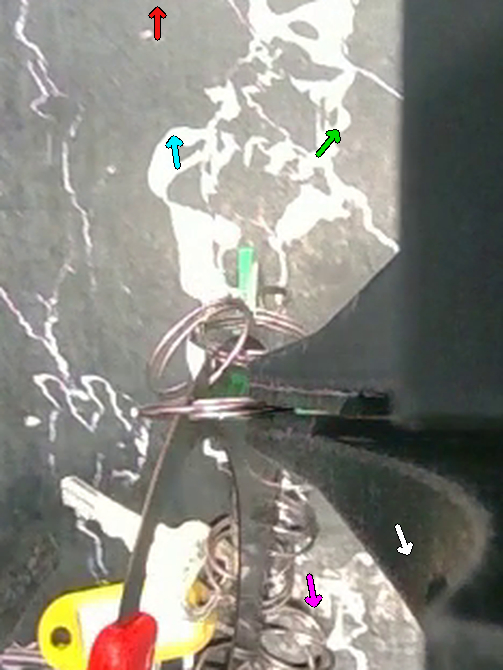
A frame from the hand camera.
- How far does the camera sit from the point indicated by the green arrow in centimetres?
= 25.6
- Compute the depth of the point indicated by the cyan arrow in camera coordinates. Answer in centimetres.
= 25.6
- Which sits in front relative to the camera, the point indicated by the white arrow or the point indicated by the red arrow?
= point indicated by the white arrow
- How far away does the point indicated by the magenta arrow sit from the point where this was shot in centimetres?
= 25.0
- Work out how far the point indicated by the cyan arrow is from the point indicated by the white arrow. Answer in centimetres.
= 19.2
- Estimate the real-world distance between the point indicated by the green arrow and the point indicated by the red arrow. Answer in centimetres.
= 6.0
